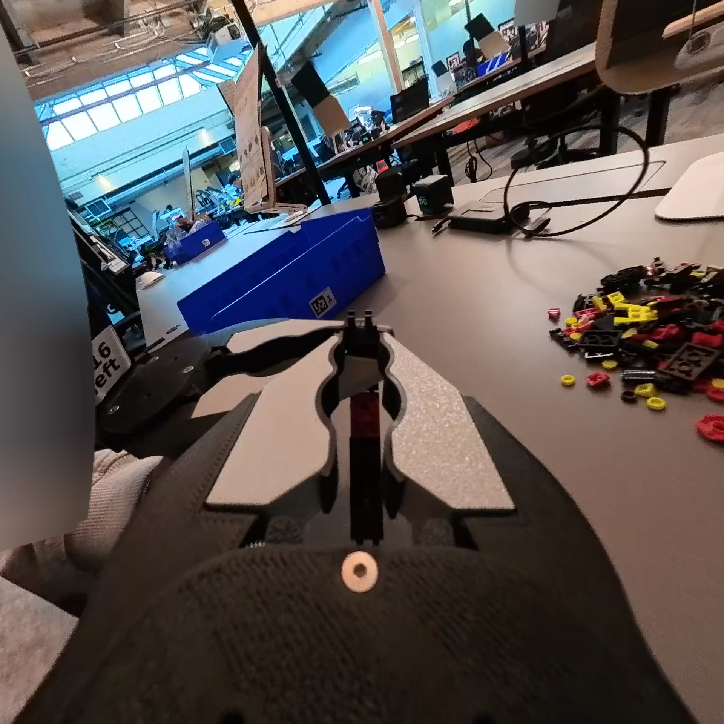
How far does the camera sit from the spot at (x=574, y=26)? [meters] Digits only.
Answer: 1.842
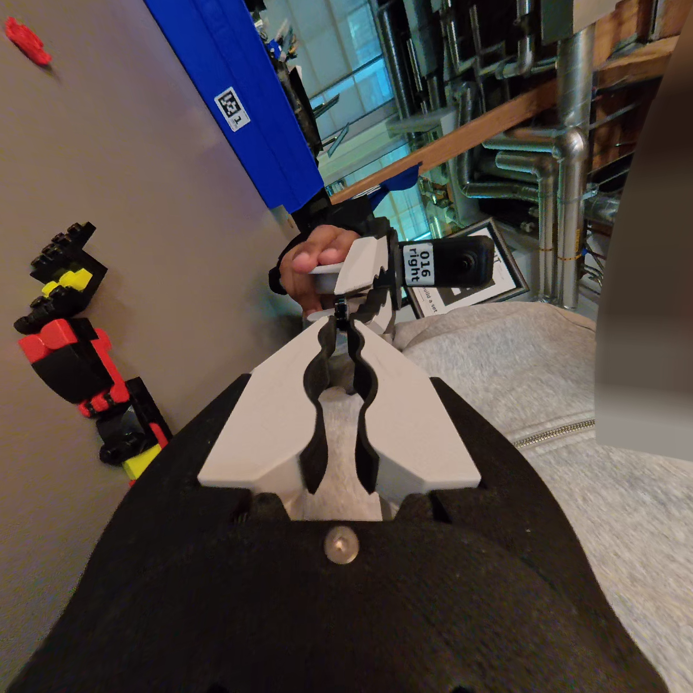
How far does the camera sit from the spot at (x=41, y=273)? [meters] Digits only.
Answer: 0.101
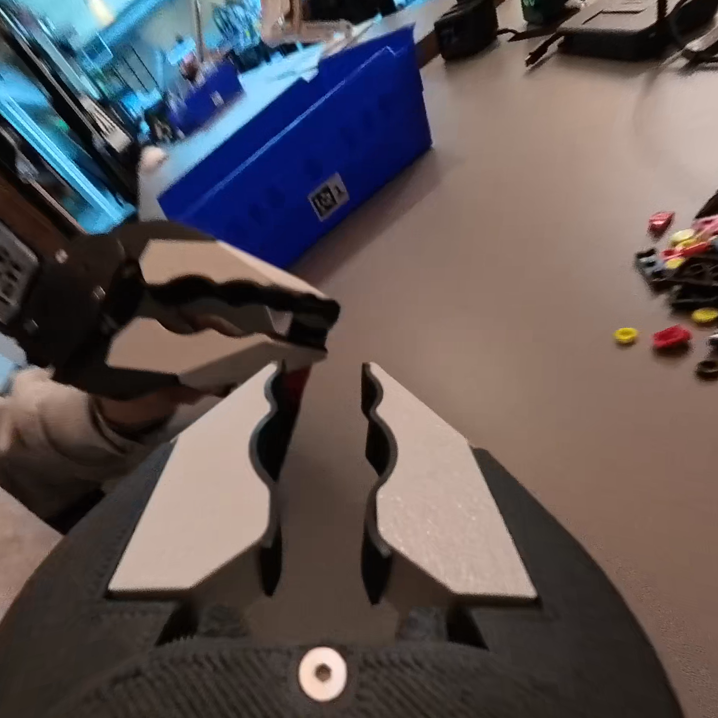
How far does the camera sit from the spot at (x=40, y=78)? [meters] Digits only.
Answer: 1.116
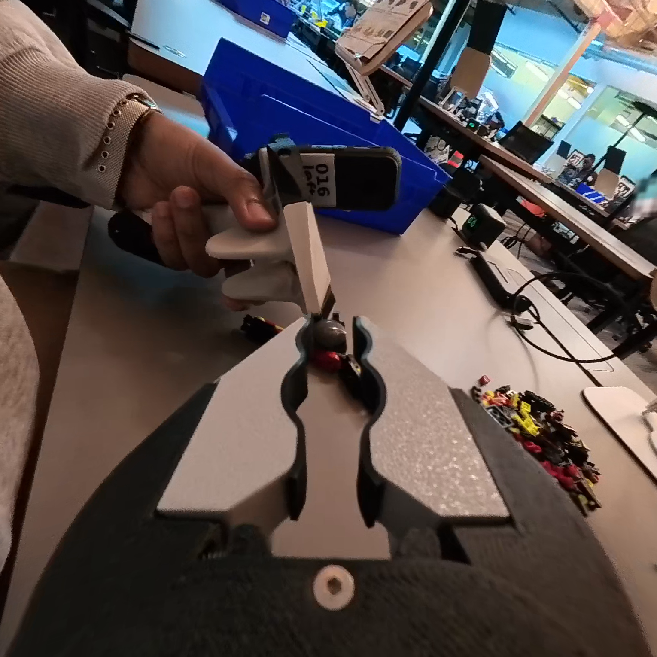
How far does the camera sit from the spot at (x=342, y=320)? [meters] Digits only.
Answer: 0.320
